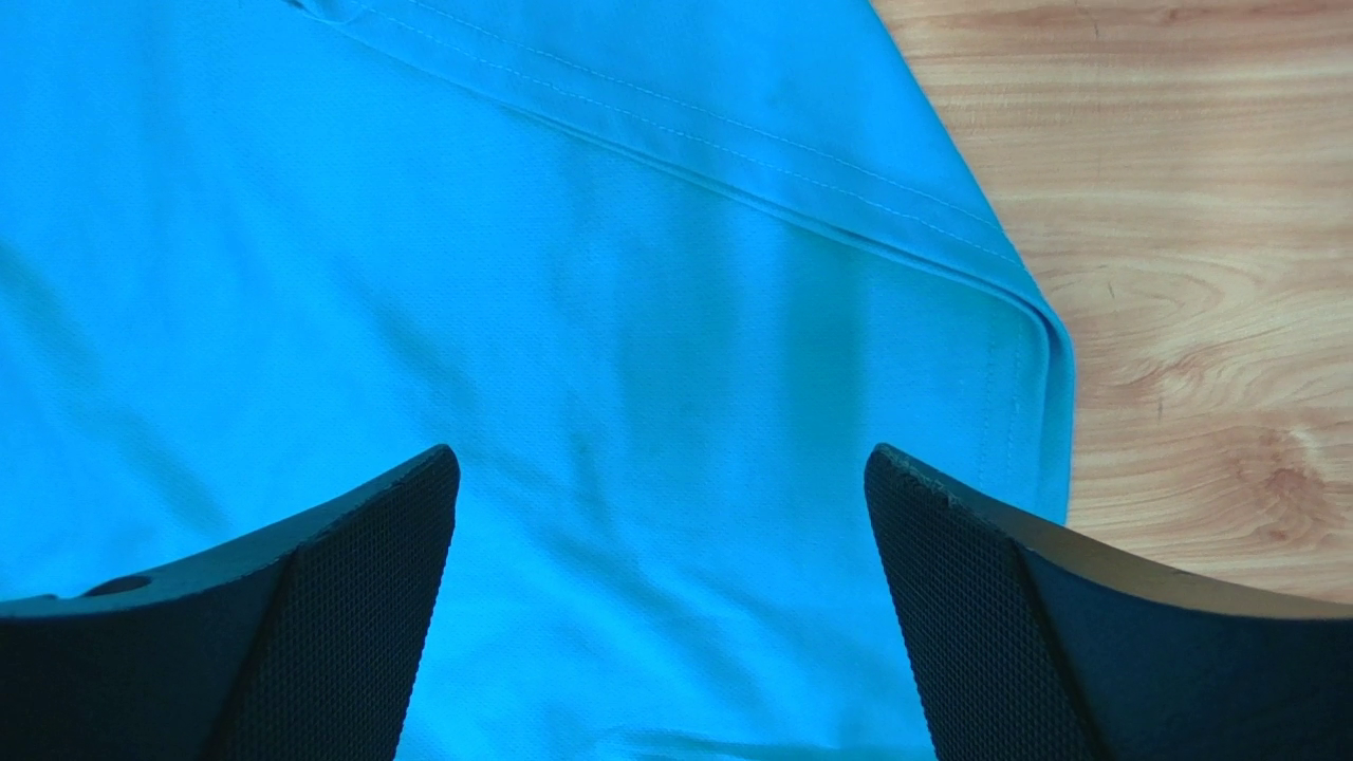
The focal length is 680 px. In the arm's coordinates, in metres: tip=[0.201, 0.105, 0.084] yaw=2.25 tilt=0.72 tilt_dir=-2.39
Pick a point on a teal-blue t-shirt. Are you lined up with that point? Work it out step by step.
Teal-blue t-shirt: pixel (585, 239)
Spot straight below the gripper: (683, 394)
Error right in the picture ~ -0.030 m
Error up in the picture ~ 0.050 m
Picture right, in the arm's axes = (cos(yaw), sin(yaw)) = (cos(2.25), sin(2.25)) = (-0.628, 0.778)
Picture up, in the arm's axes = (-sin(yaw), cos(yaw)) = (-0.778, -0.628)
Move = error right * picture right + error up * picture up = -0.030 * (-0.628, 0.778) + 0.050 * (-0.778, -0.628) = (-0.020, -0.055) m
Target = tip + move = (0.201, 0.105) + (-0.020, -0.055) = (0.181, 0.050) m
Length of the move = sqrt((-0.020)**2 + (-0.055)**2) = 0.059 m
Lined up (within 0.02 m)? 0.059 >= 0.02, so no
